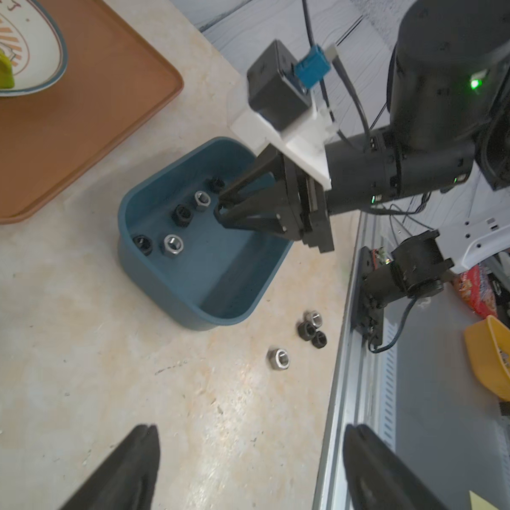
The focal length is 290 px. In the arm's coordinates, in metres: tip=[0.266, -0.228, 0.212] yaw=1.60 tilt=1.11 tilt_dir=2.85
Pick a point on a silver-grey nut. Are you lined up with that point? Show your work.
Silver-grey nut: at (200, 197)
Where the gripper would land if it went straight down: (117, 446)
Offset right in the picture ≈ 0.048 m
Offset up in the picture ≈ 0.280 m
Picture right, in the arm's axes = (cos(yaw), sin(yaw)) = (cos(1.60), sin(1.60)) = (-0.029, 1.000)
Picture up, in the arm's axes = (-sin(yaw), cos(yaw)) = (-1.000, -0.029)
Move = offset right × picture right + offset up × picture up = 0.048 × (-0.029, 1.000) + 0.280 × (-1.000, -0.029) = (-0.281, 0.040) m
New position = tip + move = (0.266, -0.228) + (-0.281, 0.040) = (-0.015, -0.188) m
Length of the move = √((-0.281)² + 0.040²) = 0.284 m
Lined up (within 0.02 m)? 0.284 ≥ 0.02, so no
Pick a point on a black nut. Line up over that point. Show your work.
Black nut: at (180, 215)
Where the gripper would land if it went straight down: (117, 446)
Offset right in the picture ≈ 0.024 m
Offset up in the picture ≈ 0.238 m
Picture right, in the arm's axes = (cos(yaw), sin(yaw)) = (cos(1.60), sin(1.60)) = (-0.029, 1.000)
Picture up, in the arm's axes = (-sin(yaw), cos(yaw)) = (-1.000, -0.029)
Move = offset right × picture right + offset up × picture up = 0.024 × (-0.029, 1.000) + 0.238 × (-1.000, -0.029) = (-0.239, 0.017) m
New position = tip + move = (0.266, -0.228) + (-0.239, 0.017) = (0.027, -0.211) m
Length of the move = √((-0.239)² + 0.017²) = 0.240 m
Lined up before moving (within 0.02 m)? 0.240 ≥ 0.02, so no
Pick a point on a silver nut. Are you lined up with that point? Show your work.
Silver nut: at (172, 243)
Where the gripper would land if it went straight down: (117, 446)
Offset right in the picture ≈ 0.019 m
Offset up in the picture ≈ 0.198 m
Picture right, in the arm's axes = (cos(yaw), sin(yaw)) = (cos(1.60), sin(1.60)) = (-0.029, 1.000)
Picture up, in the arm's axes = (-sin(yaw), cos(yaw)) = (-1.000, -0.029)
Move = offset right × picture right + offset up × picture up = 0.019 × (-0.029, 1.000) + 0.198 × (-1.000, -0.029) = (-0.199, 0.013) m
New position = tip + move = (0.266, -0.228) + (-0.199, 0.013) = (0.067, -0.215) m
Length of the move = √((-0.199)² + 0.013²) = 0.199 m
Lined up (within 0.02 m)? 0.199 ≥ 0.02, so no
